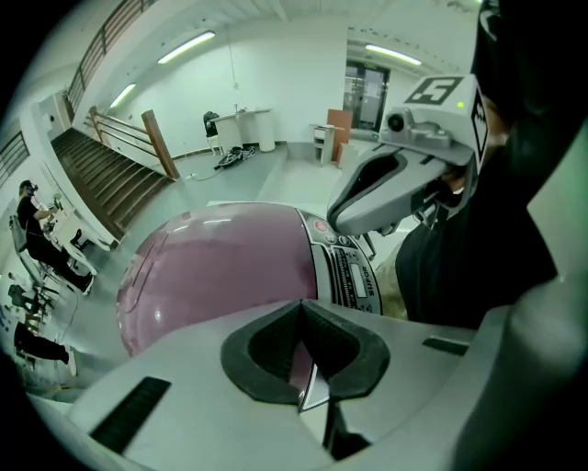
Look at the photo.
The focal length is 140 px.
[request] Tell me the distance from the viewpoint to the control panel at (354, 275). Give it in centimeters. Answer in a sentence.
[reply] The camera is separated from the control panel at (354, 275) by 14.0 cm.
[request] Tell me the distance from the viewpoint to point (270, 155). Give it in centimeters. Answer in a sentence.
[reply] The camera is separated from point (270, 155) by 219.2 cm.
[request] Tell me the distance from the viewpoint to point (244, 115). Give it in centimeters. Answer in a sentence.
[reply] The camera is separated from point (244, 115) by 203.7 cm.
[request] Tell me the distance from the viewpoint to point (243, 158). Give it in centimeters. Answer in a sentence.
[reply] The camera is separated from point (243, 158) by 212.7 cm.
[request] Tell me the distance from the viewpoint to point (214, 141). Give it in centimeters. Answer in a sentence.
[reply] The camera is separated from point (214, 141) by 220.3 cm.
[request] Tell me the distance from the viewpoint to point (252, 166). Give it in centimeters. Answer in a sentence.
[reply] The camera is separated from point (252, 166) by 194.3 cm.
